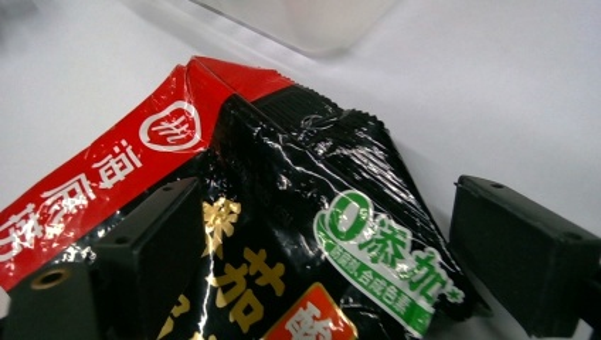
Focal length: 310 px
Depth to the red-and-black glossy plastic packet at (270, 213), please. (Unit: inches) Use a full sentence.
The range from the camera to the red-and-black glossy plastic packet at (270, 213) is 3.9 inches.
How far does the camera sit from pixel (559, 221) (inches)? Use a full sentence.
The picture puts pixel (559, 221) at a depth of 2.5 inches.
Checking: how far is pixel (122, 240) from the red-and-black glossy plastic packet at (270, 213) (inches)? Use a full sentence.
In the real scene, pixel (122, 240) and the red-and-black glossy plastic packet at (270, 213) are separated by 1.8 inches, point to point.
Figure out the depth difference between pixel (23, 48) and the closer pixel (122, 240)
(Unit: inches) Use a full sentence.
The additional distance from the camera to pixel (23, 48), beyond pixel (122, 240), is 8.3 inches.
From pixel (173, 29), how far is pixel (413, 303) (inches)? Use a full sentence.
The distance from pixel (173, 29) to pixel (413, 303) is 9.0 inches.
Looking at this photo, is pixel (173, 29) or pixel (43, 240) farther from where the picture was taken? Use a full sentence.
Of pixel (173, 29) and pixel (43, 240), the one with the larger depth is pixel (173, 29).
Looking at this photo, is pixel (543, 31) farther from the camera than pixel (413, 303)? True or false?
True.
